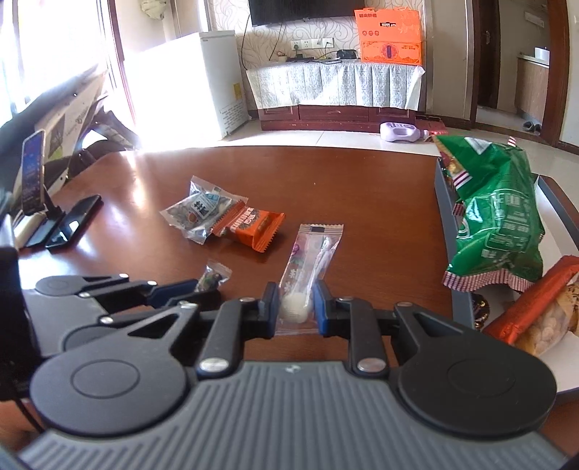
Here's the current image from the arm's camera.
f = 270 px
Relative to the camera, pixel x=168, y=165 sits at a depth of 50.1cm.
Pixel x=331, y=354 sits 17.7cm from the camera.
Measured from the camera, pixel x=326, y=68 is 156.4cm away.
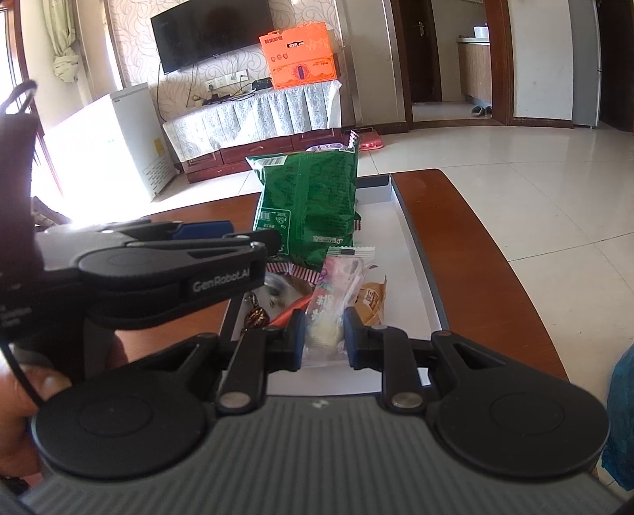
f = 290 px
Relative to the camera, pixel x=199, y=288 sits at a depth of 11.1cm.
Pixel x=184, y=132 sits 175.3cm from the camera.
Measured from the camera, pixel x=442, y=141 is 187.2cm away.
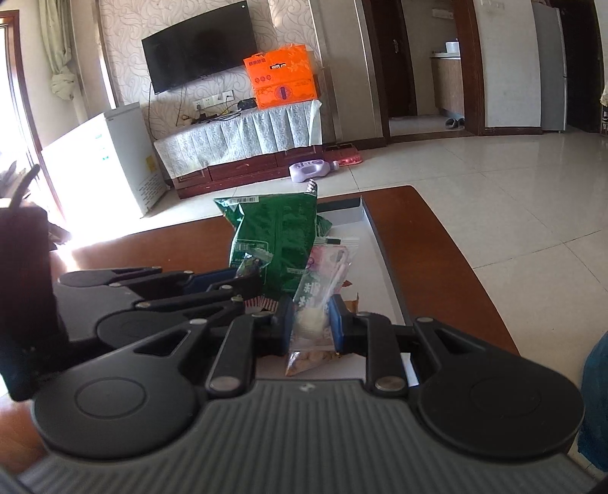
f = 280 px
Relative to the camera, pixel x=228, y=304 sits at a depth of 15.3cm.
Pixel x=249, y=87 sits 199.5cm from the camera.
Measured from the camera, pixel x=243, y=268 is 22.7cm away.
